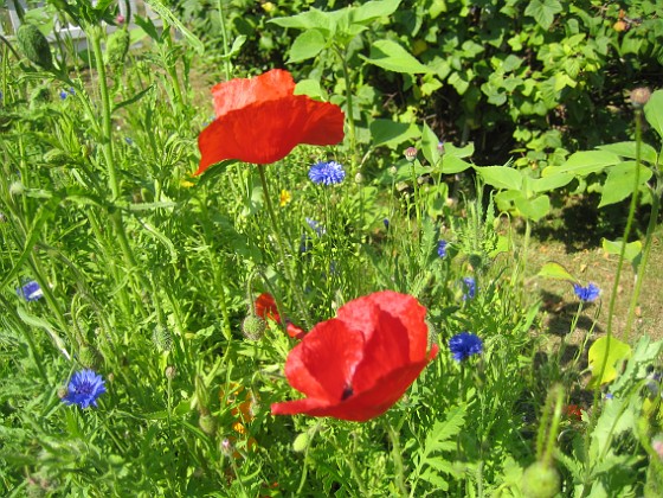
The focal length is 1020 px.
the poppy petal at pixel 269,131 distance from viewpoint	0.51 m
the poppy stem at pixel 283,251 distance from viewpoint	0.55 m
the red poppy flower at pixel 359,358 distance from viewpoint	0.47 m
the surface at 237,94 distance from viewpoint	0.57 m
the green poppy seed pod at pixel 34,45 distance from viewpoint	0.51 m
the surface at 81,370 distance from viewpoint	0.54 m
